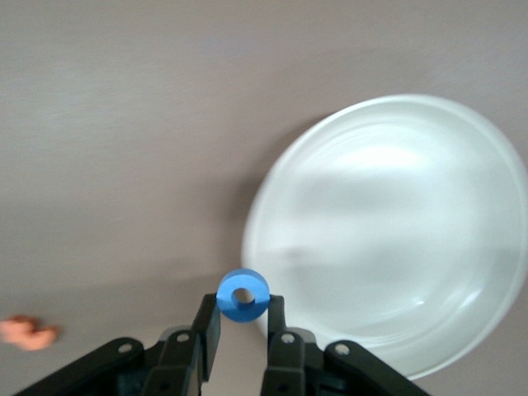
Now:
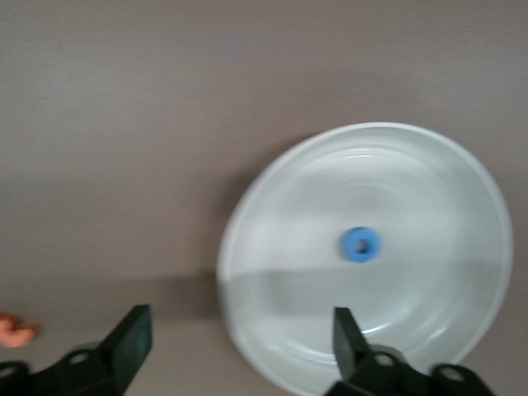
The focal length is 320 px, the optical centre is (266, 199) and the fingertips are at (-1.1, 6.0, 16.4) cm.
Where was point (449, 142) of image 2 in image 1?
[464, 112]
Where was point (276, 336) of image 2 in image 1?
[307, 325]
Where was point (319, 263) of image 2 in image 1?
[336, 258]
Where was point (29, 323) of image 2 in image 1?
[49, 325]
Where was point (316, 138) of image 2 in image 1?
[324, 122]
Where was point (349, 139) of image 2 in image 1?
[359, 117]
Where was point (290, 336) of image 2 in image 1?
[321, 323]
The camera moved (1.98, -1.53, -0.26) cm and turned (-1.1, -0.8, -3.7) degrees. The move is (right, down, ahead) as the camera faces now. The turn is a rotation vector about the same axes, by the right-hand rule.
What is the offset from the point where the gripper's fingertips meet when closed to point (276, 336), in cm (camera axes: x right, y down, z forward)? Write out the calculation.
Same point in image 1: (307, 325)
Lens distortion: small
Without the rotation = (307, 325) rotated by (1.1, 0.8, 3.7) degrees = (303, 321)
Parallax in x = 303 - 276 = 27 px
Pixels from centre = 303 - 266 = 37 px
Depth = (focal length * move right - pixels from centre * move ahead) / parallax = (320 * 1.98 - 37 * (-0.26)) / 27 = (633.6 - (-9.62)) / 27 = 643.22 / 27 = 23.8 cm
Right of the camera = (x - centre x) * depth / focal length = (276 - 266) * 23.8 / 320 = 0.7 cm
Down from the camera = (y - centre y) * depth / focal length = (336 - 199) * 23.8 / 320 = 10.2 cm
Offset = (right, down, depth) - fingertips = (0.7, 10.2, 23.8) - (-1.1, 6.0, 16.4) = (1.8, 4.2, 7.4) cm
Between the fingers? no
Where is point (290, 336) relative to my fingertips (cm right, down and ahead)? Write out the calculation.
Same point in image 1: (321, 323)
Lens distortion: small
Without the rotation = (321, 323) rotated by (1.1, 0.8, 3.7) degrees = (317, 320)
Parallax in x = 317 - 290 = 27 px
Pixels from centre = 317 - 266 = 51 px
Depth = (focal length * move right - pixels from centre * move ahead) / parallax = (320 * 1.98 - 51 * (-0.26)) / 27 = (633.6 - (-13.26)) / 27 = 646.86 / 27 = 24.0 cm
Right of the camera = (x - centre x) * depth / focal length = (290 - 266) * 24.0 / 320 = 1.8 cm
Down from the camera = (y - centre y) * depth / focal length = (336 - 199) * 24.0 / 320 = 10.3 cm
Offset = (right, down, depth) - fingertips = (1.8, 10.3, 24.0) - (-1.1, 6.0, 16.4) = (2.9, 4.3, 7.6) cm
Between the fingers? no
